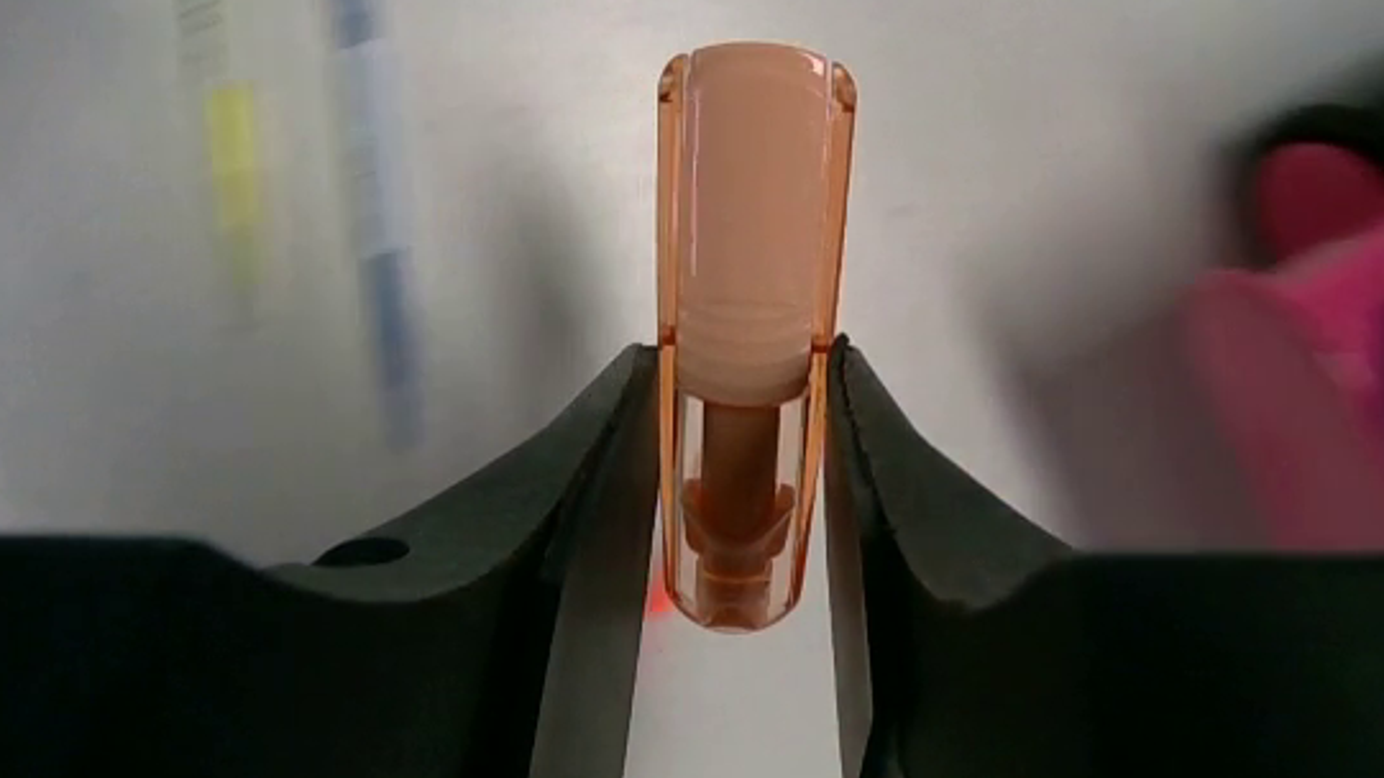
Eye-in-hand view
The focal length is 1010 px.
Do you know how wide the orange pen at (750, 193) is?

I'd put it at 2.4 centimeters.

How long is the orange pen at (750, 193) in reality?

Looks like 8.2 centimeters.

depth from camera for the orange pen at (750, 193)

Roughly 13.1 centimeters.

